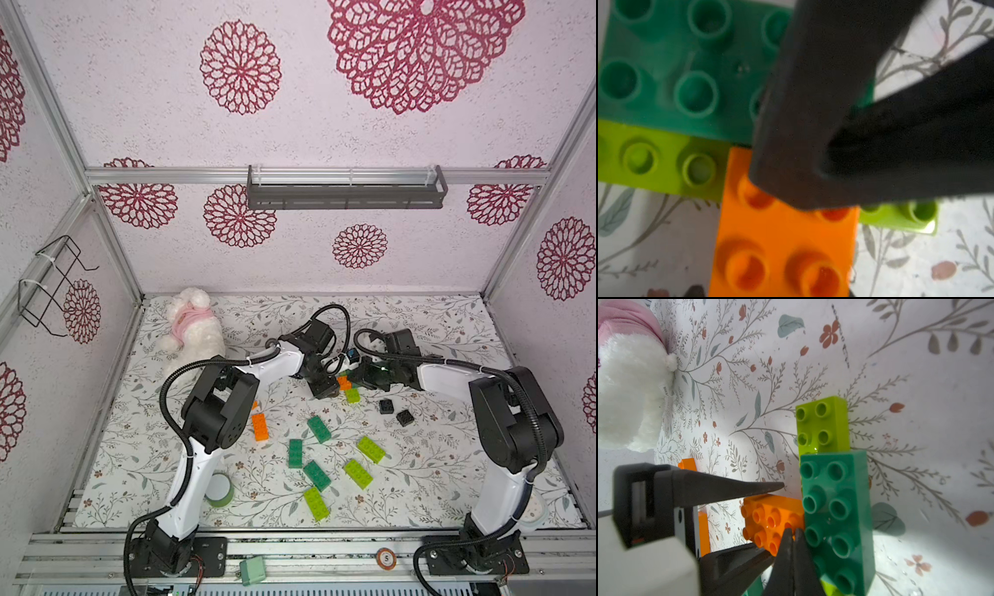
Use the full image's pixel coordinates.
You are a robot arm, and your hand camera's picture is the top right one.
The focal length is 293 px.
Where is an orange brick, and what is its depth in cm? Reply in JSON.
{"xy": [783, 283], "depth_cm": 7.1}
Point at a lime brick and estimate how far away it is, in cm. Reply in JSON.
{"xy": [609, 151], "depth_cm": 8.4}
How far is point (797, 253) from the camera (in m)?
0.071
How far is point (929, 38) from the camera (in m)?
0.102
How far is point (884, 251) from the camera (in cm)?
9.9
